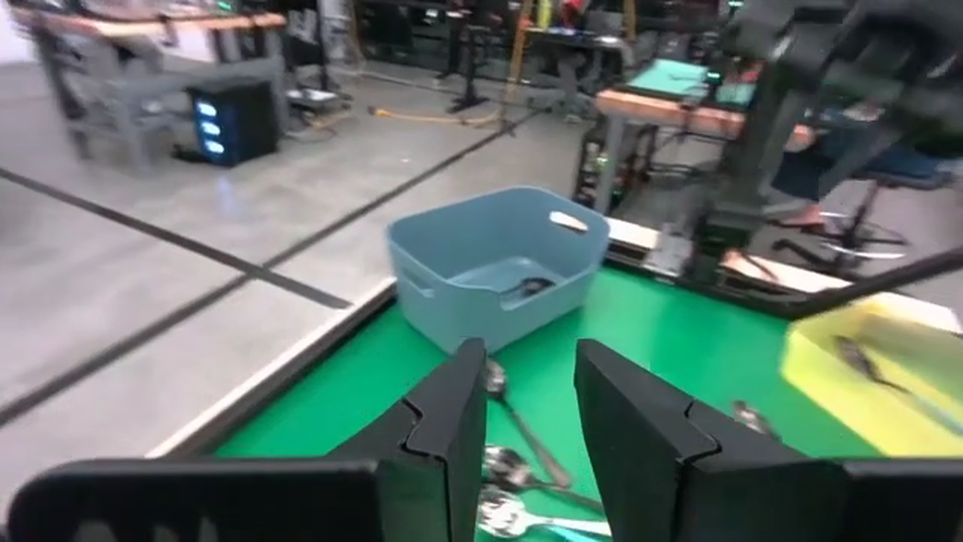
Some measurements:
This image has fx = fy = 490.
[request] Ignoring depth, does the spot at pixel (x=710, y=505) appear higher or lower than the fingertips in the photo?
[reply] Lower.
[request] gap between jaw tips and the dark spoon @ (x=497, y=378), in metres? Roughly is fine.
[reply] 0.43m.
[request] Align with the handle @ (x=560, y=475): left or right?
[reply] Right.
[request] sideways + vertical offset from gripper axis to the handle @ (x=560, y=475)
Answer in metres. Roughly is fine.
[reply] 0.06m right and 0.27m down.
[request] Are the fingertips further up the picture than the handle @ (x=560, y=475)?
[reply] Yes.
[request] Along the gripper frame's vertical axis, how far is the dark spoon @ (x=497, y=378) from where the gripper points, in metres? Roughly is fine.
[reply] 0.23m down.
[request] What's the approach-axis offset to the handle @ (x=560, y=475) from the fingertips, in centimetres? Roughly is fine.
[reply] 26cm.
